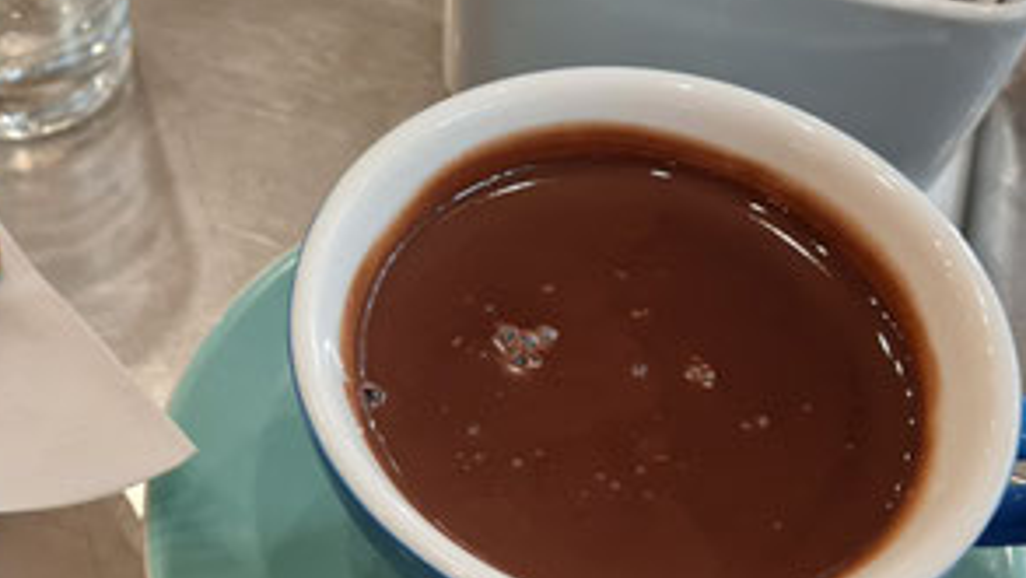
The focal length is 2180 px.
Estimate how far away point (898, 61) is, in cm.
41.1
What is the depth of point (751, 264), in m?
0.365
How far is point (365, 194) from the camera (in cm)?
35.7
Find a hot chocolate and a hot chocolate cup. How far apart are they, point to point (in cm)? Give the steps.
Hot chocolate: at (642, 373), depth ≈ 35.0 cm
Hot chocolate cup: at (852, 201), depth ≈ 36.1 cm
Difference across the image ≈ 4.7 cm
Depth difference = 36.1 - 35.0 = 1.1 cm
Straight-line distance = √(difference across the image² + depth difference²) = √(4.7² + 1.1²) = 4.8 cm
